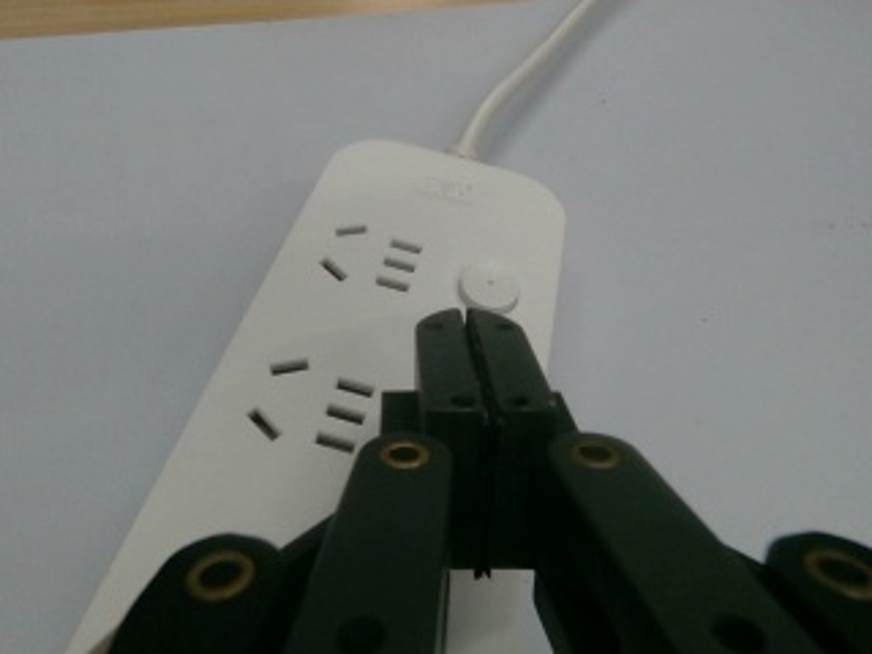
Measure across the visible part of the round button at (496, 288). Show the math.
Real size: about 1.4 cm
Edges: (462, 281), (518, 293)
Apparent size = sqrt((518 - 462)^2 + (293 - 281)^2) = 57 px
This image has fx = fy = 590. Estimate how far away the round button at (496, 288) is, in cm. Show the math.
Distance from the camera = focal length * real size / apparent size = 590 * 1.4 / 57 = 14.5 cm
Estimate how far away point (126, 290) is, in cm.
16.8
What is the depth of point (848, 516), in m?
0.156
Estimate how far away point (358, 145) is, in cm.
16.8
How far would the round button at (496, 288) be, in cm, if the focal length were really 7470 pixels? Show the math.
Distance from the camera = focal length * real size / apparent size = 7470 * 1.4 / 57 = 183.5 cm
